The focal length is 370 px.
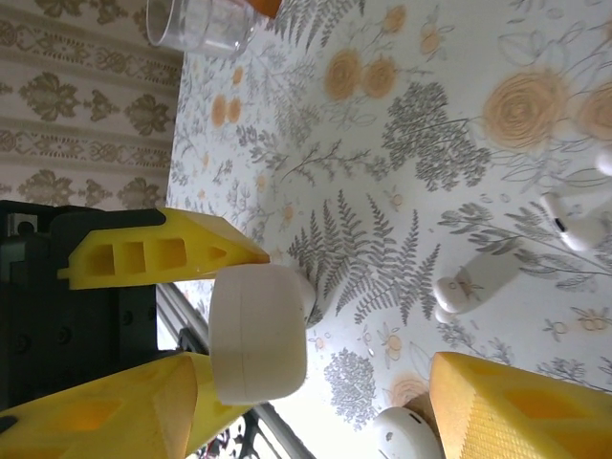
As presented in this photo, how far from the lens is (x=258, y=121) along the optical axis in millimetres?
395

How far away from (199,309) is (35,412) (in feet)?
1.536

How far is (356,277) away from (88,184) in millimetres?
520

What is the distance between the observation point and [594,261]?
17.3cm

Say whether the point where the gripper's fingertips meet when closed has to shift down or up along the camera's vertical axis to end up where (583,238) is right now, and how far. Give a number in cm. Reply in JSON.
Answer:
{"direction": "up", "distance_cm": 3.1}

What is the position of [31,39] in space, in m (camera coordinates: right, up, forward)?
(-0.381, 0.260, 0.506)

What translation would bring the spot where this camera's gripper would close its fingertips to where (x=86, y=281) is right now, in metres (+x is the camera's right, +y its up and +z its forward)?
(-0.075, 0.018, 0.029)

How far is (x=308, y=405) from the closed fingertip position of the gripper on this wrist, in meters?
0.272

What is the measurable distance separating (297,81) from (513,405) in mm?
326

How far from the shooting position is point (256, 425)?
1.321 ft

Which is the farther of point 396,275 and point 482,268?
point 396,275

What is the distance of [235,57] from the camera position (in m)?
0.429

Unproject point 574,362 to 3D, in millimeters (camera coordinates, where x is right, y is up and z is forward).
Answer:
(129, -65, 180)

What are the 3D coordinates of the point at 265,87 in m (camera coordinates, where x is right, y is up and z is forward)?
(-0.045, 0.147, 0.386)

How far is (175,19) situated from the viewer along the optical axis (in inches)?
14.11

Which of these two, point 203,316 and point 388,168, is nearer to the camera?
point 388,168

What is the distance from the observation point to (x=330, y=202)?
0.312 meters

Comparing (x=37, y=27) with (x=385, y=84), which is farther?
(x=37, y=27)

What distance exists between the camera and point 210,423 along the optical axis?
11.8 cm

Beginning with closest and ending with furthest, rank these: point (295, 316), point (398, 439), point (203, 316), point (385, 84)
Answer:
point (295, 316), point (398, 439), point (385, 84), point (203, 316)

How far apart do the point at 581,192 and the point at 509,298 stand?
65 millimetres

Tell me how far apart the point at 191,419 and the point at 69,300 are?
0.083 metres

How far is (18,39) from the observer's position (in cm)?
49.9

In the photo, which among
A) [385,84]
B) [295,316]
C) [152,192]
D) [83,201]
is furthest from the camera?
[152,192]

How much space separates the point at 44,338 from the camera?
133mm

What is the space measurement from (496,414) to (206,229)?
96mm

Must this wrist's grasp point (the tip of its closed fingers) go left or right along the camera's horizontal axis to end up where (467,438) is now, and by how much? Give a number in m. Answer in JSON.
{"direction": "right", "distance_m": 0.031}
